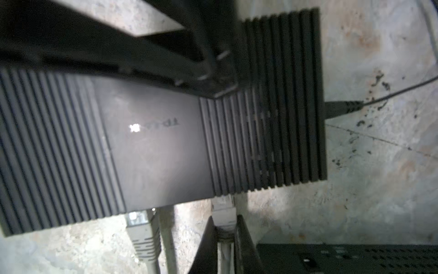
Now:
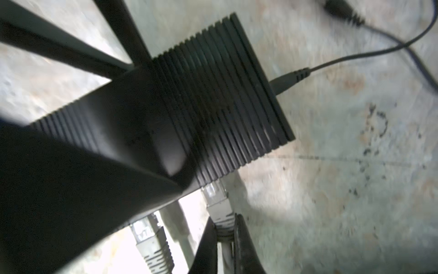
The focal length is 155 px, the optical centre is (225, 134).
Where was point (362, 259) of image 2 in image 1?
[328, 226]
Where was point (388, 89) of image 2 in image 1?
[401, 58]
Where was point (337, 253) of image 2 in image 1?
[306, 218]
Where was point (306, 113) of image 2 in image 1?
hidden
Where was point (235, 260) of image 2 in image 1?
on the gripper
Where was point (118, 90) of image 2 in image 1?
moved
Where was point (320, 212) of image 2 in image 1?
hidden
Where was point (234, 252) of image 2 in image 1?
on the gripper
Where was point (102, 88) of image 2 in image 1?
moved
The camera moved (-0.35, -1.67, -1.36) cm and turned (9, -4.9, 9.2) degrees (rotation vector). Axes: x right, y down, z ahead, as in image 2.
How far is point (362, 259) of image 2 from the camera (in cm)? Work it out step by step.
In image 1: (328, 226)
Lens distortion: small, but non-square pixels can throw off triangulation
Depth by eye ≈ 10.1 cm
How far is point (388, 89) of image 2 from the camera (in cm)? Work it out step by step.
In image 1: (401, 58)
Lens distortion: small
Without the rotation = (401, 58) rotated by (-9, 4.9, -9.2) degrees = (405, 52)
Parallax in y = 52 − 89 = -37 px
Pixels from centre = 52 − 134 = -82 px
Depth = (focal length × move down − pixels from centre × move ahead) ÷ parallax = (155 × (-1.67) − (-82) × (-1.36)) ÷ (-37) = (-258.85 − 111.52) ÷ (-37) = -370.37 ÷ (-37) = 10.0 cm
